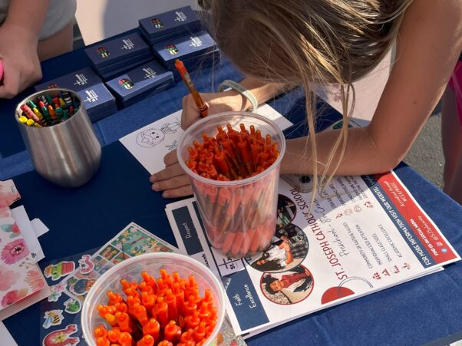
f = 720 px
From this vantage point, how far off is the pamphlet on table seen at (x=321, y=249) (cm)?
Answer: Its depth is about 75.2 cm.
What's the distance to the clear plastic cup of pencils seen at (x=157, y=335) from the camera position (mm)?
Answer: Close to 579 mm.
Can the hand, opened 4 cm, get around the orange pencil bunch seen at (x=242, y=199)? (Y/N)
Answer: N
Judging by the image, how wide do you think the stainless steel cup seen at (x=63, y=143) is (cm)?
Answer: It's about 7.5 cm across.
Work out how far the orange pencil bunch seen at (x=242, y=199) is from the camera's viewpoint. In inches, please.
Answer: 27.5 in or so.
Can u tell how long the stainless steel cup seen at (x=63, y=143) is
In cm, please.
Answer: It measures roughly 11.4 cm.
